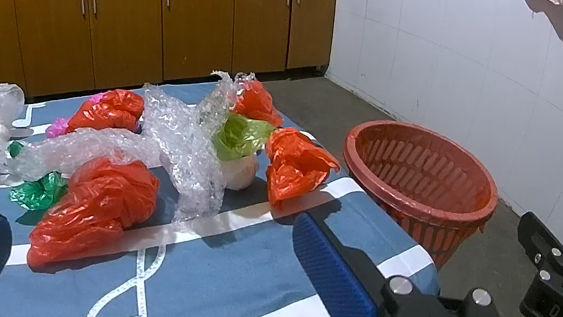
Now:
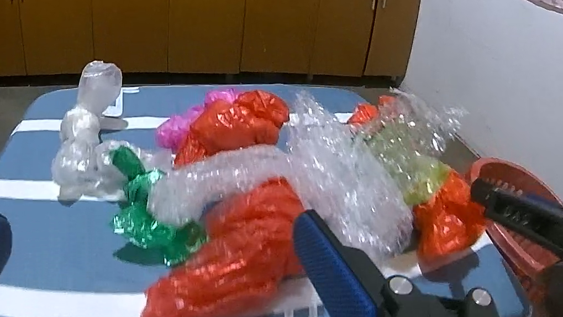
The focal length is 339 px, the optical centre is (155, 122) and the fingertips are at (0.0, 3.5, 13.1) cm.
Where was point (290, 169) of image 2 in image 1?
[136, 143]
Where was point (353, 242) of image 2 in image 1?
[183, 190]
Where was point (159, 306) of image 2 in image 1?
[37, 244]
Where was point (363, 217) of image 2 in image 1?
[190, 171]
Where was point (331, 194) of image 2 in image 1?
[170, 158]
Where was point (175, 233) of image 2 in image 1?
[54, 198]
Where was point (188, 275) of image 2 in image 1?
[50, 218]
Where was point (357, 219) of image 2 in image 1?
[186, 173]
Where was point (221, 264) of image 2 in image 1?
[71, 208]
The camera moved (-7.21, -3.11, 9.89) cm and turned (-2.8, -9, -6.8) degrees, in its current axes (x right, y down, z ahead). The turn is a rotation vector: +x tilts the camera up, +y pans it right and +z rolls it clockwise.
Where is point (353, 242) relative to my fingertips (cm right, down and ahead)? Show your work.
Match in image 1: (183, 190)
Lens distortion: too large to triangulate
Depth by eye ≈ 19.4 cm
Right of the camera ≈ 13.6 cm
Down from the camera ≈ 8.2 cm
Offset = (right, down, depth) - fingertips = (13.6, 8.2, 19.4) - (0.0, 3.5, 13.1) = (13.6, 4.7, 6.3) cm
Between the fingers? no
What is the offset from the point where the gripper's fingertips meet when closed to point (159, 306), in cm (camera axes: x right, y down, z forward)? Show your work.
Match in image 1: (37, 244)
Lens distortion: too large to triangulate
Depth by eye ≈ 18.0 cm
Right of the camera ≈ 0.2 cm
Down from the camera ≈ 10.9 cm
Offset = (right, down, depth) - fingertips = (0.2, 10.9, 18.0) - (0.0, 3.5, 13.1) = (0.2, 7.4, 4.9) cm
Between the fingers? no
